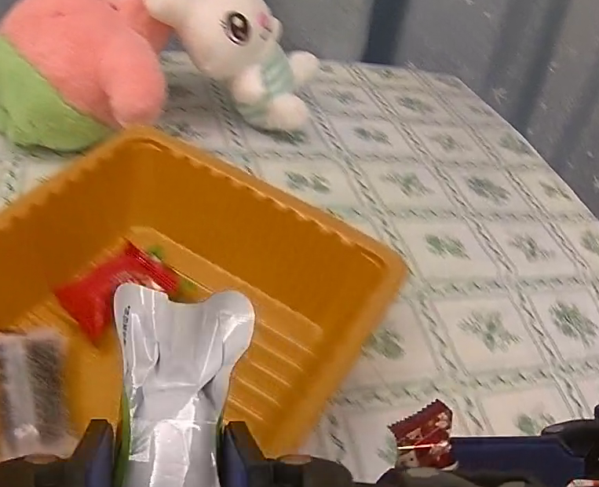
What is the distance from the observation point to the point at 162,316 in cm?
15.4

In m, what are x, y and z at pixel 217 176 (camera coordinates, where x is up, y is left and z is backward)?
(0.044, 0.053, -0.382)

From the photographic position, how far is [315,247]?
373mm

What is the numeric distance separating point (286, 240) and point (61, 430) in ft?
0.60

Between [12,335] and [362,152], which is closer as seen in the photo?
[12,335]

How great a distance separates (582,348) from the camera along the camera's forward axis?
1.448 ft

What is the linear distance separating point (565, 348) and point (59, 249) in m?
0.39

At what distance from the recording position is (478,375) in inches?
15.44

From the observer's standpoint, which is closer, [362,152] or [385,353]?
[385,353]

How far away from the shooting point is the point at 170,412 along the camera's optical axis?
0.14 metres

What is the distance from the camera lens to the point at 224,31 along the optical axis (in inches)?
18.88

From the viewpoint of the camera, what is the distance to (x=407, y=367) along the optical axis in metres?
0.38

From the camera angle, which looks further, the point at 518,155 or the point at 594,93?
the point at 594,93

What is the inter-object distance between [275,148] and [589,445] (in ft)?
1.38

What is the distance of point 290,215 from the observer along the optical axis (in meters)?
0.37

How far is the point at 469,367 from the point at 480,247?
0.14 meters

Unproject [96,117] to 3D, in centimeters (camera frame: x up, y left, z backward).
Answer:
(10.3, 15.8, -43.9)

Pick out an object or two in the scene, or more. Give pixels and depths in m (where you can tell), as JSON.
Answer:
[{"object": "orange plastic tray", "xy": [208, 180], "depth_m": 0.386}, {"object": "white rabbit plush", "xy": [240, 29], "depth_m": 0.489}, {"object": "bright red wrapper", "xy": [94, 297], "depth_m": 0.325}, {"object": "dark snack bar", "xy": [27, 384], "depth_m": 0.276}, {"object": "dark red candy packet", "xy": [421, 435]}, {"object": "silver pouch", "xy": [180, 408], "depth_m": 0.139}]
